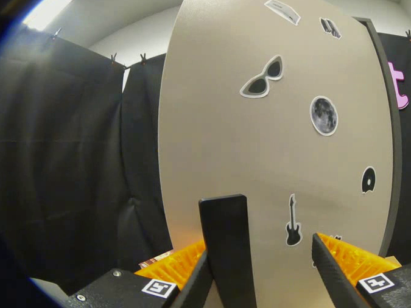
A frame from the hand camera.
pixel <115, 165> camera range = 1.082 m
depth reading for pixel <136, 217> = 1.064 m
nearer item, pixel <130, 40> vs pixel <410, 118> = pixel <410, 118>
camera depth of pixel <386, 74> = 0.218 m
pixel <126, 93> distance to camera = 1.193 m
estimated depth of pixel <149, 177> = 1.079 m
3D distance between pixel <386, 74> and pixel <410, 118> = 0.657 m
